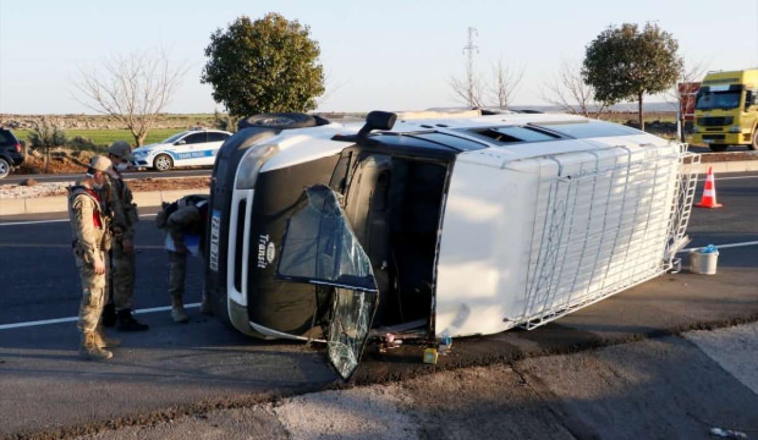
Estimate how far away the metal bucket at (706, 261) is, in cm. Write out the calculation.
Endpoints: (708, 245), (708, 275)
Actual size ≈ 32.0 cm
Apparent size = 275 - 245 = 30 px
Focal length ≈ 790 px
Distance = focal length * actual size / apparent size = 790 * 32.0 / 30 = 842.7 cm
